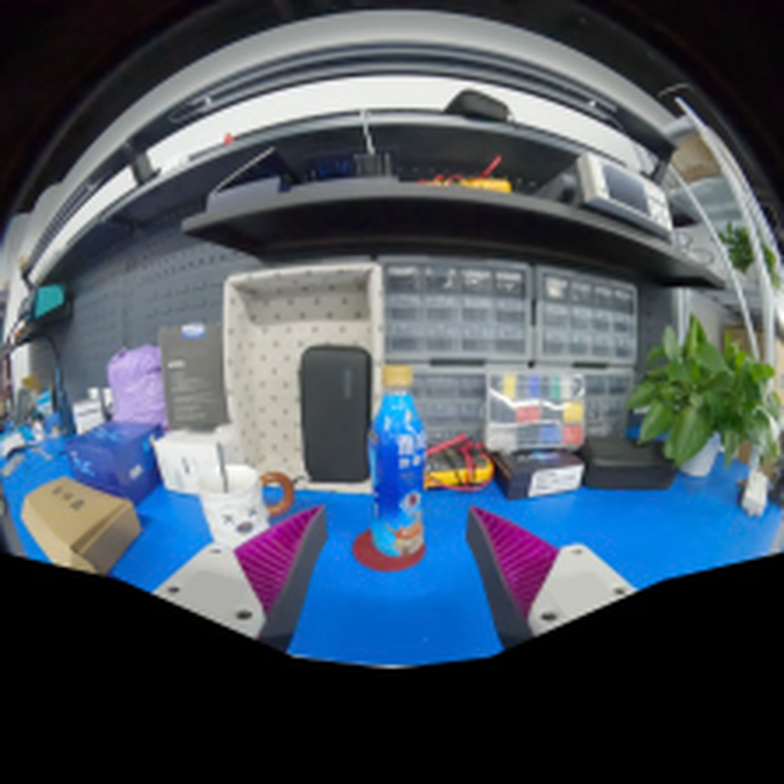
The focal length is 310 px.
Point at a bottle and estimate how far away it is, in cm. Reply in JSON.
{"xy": [397, 442], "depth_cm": 29.0}
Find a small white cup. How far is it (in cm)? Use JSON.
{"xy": [236, 516], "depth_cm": 28.5}
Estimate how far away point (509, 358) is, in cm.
52.1
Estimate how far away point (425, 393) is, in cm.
53.1
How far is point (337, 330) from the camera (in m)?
0.498
